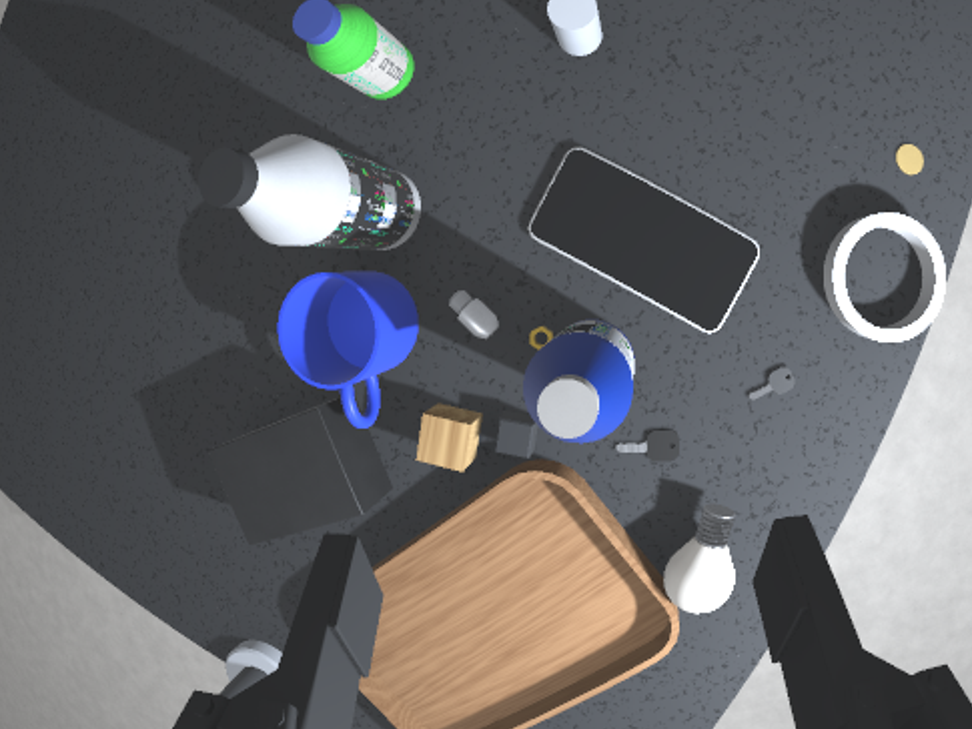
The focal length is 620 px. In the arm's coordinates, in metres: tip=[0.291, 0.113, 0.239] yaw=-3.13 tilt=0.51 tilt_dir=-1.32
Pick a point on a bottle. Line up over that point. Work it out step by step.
Bottle: pixel (574, 395)
Spot straight below the gripper: (610, 390)
Error right in the image ≈ -0.016 m
Error up in the image ≈ 0.004 m
Image right, in the arm's axes = (cos(yaw), sin(yaw)) = (cos(-3.13), sin(-3.13)) = (-1.000, -0.012)
Image up, in the arm's axes = (-sin(yaw), cos(yaw)) = (0.012, -1.000)
Move = error right × image right + error up × image up = -0.016 × (-1.000, -0.012) + 0.004 × (0.012, -1.000) = (0.016, -0.004) m
Target = tip + move = (0.291, 0.113) + (0.016, -0.004) = (0.307, 0.109) m
Distance to move = √(0.016² + (-0.004)²) = 0.016 m
Lined up already (within 0.02 m)? 0.016 < 0.02, so yes
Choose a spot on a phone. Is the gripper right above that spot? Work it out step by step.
Phone: pixel (644, 239)
Spot straight below the gripper: (610, 390)
Error right in the image ≈ 0.022 m
Error up in the image ≈ 0.087 m
Image right, in the arm's axes = (cos(yaw), sin(yaw)) = (cos(-3.13), sin(-3.13)) = (-1.000, -0.012)
Image up, in the arm's axes = (-sin(yaw), cos(yaw)) = (0.012, -1.000)
Move = error right × image right + error up × image up = 0.022 × (-1.000, -0.012) + 0.087 × (0.012, -1.000) = (-0.021, -0.087) m
Target = tip + move = (0.291, 0.113) + (-0.021, -0.087) = (0.270, 0.026) m
Distance to move = √((-0.021)² + (-0.087)²) = 0.089 m
Lined up (within 0.02 m)? 0.089 ≥ 0.02, so no
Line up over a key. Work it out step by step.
Key: pixel (656, 445)
Spot straight below the gripper: (610, 390)
Error right in the image ≈ 0.028 m
Error up in the image ≈ -0.068 m
Image right, in the arm's axes = (cos(yaw), sin(yaw)) = (cos(-3.13), sin(-3.13)) = (-1.000, -0.012)
Image up, in the arm's axes = (-sin(yaw), cos(yaw)) = (0.012, -1.000)
Move = error right × image right + error up × image up = 0.028 × (-1.000, -0.012) + (-0.068) × (0.012, -1.000) = (-0.029, 0.068) m
Target = tip + move = (0.291, 0.113) + (-0.029, 0.068) = (0.262, 0.181) m
Distance to move = √((-0.029)² + 0.068²) = 0.074 m
Lined up already (within 0.02 m)? 0.074 ≥ 0.02, so no
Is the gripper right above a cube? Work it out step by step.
Cube: pixel (516, 435)
Spot straight below the gripper: (610, 390)
Error right in the image ≈ -0.076 m
Error up in the image ≈ -0.053 m
Image right, in the arm's axes = (cos(yaw), sin(yaw)) = (cos(-3.13), sin(-3.13)) = (-1.000, -0.012)
Image up, in the arm's axes = (-sin(yaw), cos(yaw)) = (0.012, -1.000)
Move = error right × image right + error up × image up = -0.076 × (-1.000, -0.012) + (-0.053) × (0.012, -1.000) = (0.075, 0.054) m
Target = tip + move = (0.291, 0.113) + (0.075, 0.054) = (0.366, 0.167) m
Distance to move = √(0.075² + 0.054²) = 0.092 m
Lined up (within 0.02 m)? 0.092 ≥ 0.02, so no
